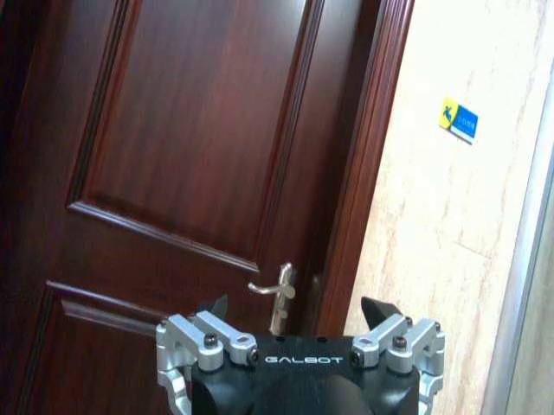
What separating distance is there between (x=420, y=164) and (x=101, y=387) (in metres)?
0.84

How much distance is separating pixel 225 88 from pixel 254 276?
34.6 centimetres

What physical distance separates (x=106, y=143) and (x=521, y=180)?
1083 millimetres

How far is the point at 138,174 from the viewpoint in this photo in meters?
0.63

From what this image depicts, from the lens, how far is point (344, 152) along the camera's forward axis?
2.282 feet

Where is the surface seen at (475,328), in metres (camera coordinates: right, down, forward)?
(0.529, 0.239, 0.767)

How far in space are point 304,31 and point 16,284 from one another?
75.9 centimetres

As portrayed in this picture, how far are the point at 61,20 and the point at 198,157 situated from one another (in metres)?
0.33

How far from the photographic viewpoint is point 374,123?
0.66m

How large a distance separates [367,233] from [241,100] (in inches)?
15.14

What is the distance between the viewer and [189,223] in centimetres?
66.0

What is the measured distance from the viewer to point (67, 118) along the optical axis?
58.6 centimetres

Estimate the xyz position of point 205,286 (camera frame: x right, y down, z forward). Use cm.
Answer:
(-17.6, 13.4, 66.9)

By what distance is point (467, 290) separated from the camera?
75.9 cm

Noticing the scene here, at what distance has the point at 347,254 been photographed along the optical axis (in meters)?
0.64

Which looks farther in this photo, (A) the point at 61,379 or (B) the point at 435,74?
(B) the point at 435,74

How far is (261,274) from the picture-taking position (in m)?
0.71

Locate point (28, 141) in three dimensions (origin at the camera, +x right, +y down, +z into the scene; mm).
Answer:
(-502, -104, 568)

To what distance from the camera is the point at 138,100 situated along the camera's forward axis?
0.63 m

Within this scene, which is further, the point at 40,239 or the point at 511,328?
the point at 511,328

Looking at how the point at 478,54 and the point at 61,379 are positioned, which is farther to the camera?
the point at 478,54
